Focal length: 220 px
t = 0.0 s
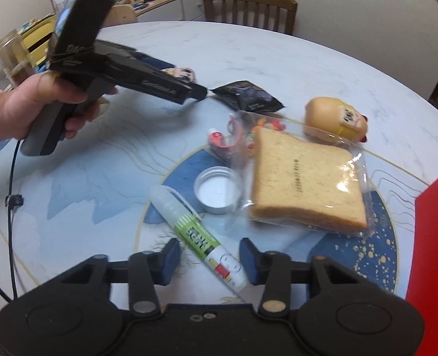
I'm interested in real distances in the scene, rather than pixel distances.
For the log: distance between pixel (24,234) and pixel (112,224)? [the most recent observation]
Approximately 12.2 cm.
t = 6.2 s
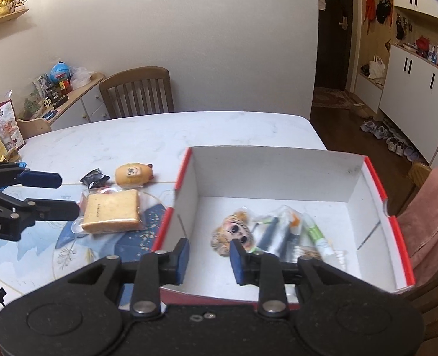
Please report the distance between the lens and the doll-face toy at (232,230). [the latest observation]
Approximately 28.0 cm.
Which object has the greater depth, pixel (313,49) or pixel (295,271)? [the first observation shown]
Pixel (313,49).
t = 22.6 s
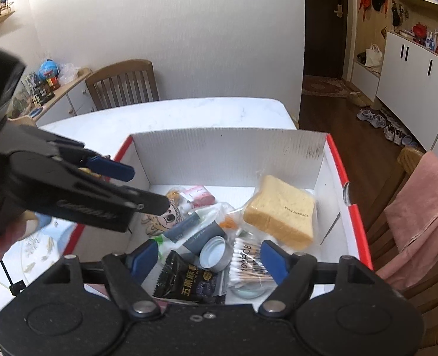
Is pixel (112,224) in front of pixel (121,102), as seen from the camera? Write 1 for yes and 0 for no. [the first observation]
1
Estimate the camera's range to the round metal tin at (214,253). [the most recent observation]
Approximately 22.8 cm.
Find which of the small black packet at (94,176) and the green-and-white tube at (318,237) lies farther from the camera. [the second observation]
The small black packet.
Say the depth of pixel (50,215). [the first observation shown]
Approximately 17.7 cm.
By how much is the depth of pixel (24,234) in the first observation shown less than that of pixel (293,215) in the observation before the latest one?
11.6 cm.
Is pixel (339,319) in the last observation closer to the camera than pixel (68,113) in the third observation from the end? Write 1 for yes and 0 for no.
1
